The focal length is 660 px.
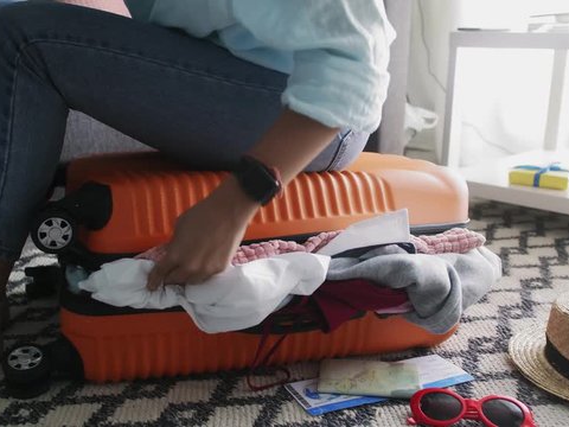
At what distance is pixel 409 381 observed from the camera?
751mm

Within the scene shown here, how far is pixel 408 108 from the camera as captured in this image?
6.43ft

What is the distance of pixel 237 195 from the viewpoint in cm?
57

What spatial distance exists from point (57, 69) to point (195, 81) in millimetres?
138

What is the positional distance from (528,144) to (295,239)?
1372 mm

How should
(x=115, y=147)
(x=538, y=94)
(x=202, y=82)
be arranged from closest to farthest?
(x=202, y=82), (x=115, y=147), (x=538, y=94)

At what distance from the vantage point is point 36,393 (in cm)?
71

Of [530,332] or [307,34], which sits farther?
[530,332]

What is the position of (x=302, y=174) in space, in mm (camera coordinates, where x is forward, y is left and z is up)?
(786, -22, 46)

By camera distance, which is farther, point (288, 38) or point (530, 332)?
point (530, 332)

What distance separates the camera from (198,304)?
65cm

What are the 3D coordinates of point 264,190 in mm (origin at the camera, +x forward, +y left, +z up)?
(558, 17, 20)

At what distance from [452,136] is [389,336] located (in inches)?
35.9

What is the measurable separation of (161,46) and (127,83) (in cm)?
5

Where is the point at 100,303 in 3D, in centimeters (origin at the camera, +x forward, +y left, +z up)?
(69, 20, -10)

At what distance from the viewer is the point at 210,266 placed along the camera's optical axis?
60 centimetres

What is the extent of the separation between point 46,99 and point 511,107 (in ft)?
5.11

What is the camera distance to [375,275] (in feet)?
2.31

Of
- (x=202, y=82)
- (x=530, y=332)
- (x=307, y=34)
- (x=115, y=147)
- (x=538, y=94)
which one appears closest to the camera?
(x=307, y=34)

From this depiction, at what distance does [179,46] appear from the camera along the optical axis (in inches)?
26.8

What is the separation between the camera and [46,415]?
27.0 inches

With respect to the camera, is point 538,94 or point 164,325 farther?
point 538,94

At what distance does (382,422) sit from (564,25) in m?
1.11
